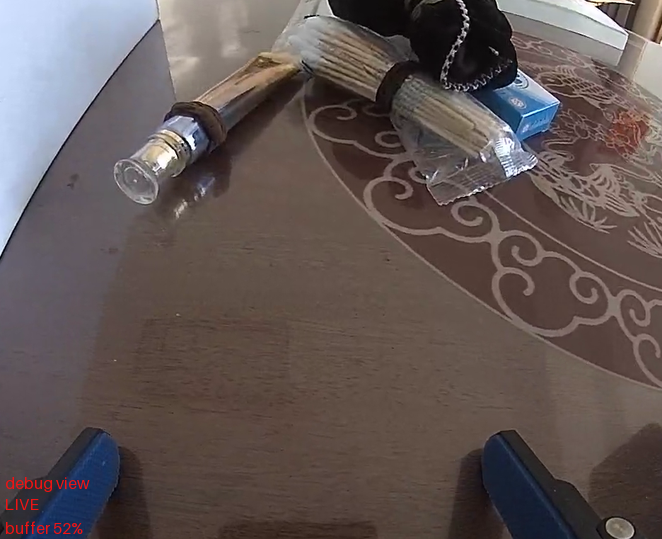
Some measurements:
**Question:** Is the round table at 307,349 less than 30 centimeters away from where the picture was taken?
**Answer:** Yep

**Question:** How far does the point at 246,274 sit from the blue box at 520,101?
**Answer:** About 15.9 centimeters.

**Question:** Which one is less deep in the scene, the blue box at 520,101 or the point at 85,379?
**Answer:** The point at 85,379 is closer to the camera.

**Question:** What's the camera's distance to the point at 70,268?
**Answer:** Depth: 14.3 centimeters.

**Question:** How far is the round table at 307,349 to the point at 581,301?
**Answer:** Best guess: 10.7 centimeters.

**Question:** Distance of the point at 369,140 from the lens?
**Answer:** Around 19.7 centimeters.

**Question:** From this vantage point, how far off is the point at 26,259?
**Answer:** I'd say 14.5 centimeters.

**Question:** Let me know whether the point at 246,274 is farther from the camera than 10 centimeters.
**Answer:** Yep

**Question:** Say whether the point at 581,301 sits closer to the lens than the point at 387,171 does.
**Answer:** Yep

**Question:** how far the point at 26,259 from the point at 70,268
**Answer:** Around 2.5 centimeters, point to point.

